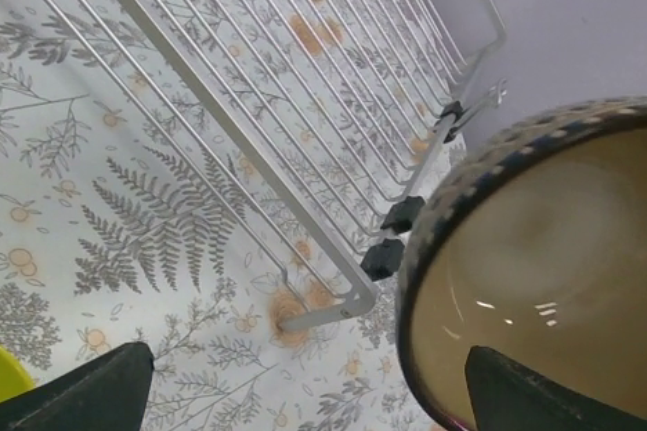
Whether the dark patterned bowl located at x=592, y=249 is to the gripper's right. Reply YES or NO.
YES

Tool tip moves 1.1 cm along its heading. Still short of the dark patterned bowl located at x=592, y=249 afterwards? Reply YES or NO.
YES

